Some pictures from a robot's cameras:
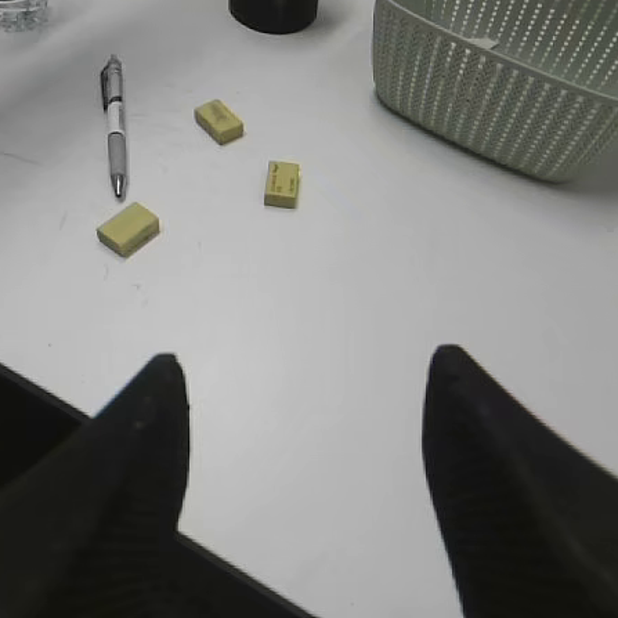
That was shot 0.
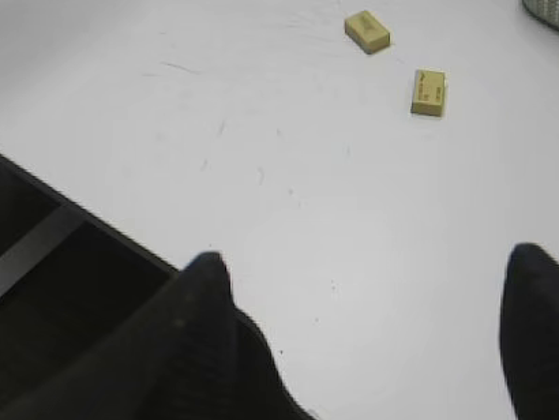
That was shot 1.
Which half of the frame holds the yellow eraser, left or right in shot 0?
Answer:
left
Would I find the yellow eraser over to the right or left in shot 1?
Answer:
right
